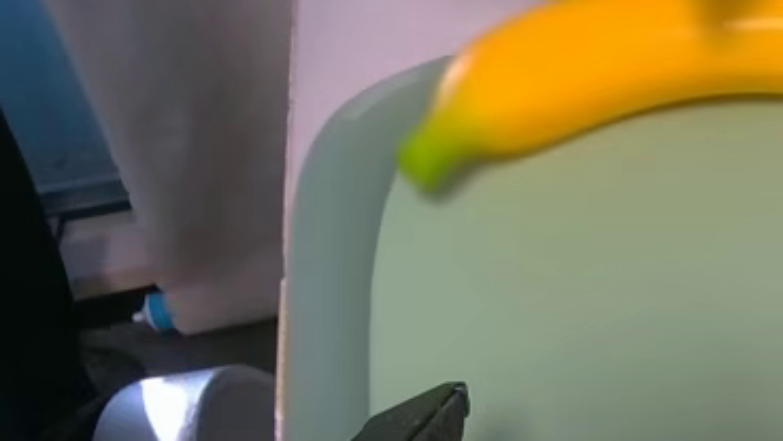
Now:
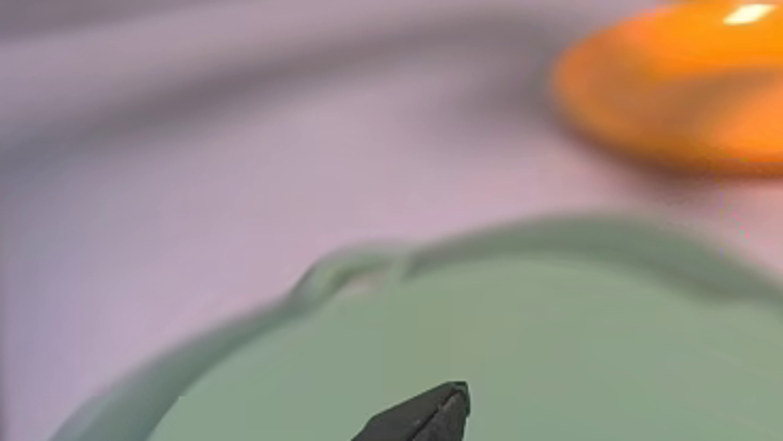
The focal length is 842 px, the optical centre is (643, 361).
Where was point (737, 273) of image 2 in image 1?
out of view
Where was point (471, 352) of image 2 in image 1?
[748, 122]
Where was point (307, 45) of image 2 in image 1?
out of view
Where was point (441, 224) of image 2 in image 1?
out of view
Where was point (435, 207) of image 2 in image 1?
out of view
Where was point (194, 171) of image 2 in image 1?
out of view
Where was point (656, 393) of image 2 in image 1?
out of view
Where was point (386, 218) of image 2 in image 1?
out of view
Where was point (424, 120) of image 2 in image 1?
out of view
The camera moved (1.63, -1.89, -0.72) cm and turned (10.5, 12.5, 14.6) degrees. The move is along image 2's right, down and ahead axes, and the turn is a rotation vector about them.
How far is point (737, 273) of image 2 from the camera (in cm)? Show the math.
Match in image 1: out of view, so can't triangulate
Depth: about 26.4 cm
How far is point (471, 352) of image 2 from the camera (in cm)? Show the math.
Match in image 1: (748, 122)
Lens distortion: small
Without the rotation = (748, 122) rotated by (-10.5, -12.5, -14.6) degrees = (522, 286)
Shift in y = 286 - 352 = -66 px
Pixels from centre = 286 - 361 = -75 px
Depth = (focal length * move down - pixels from centre * move ahead) / shift = (842 * (-1.89) - (-75) * (-0.72)) / (-66) = (-1591.38 - 54) / (-66) = -1645.38 / (-66) = 24.9 cm
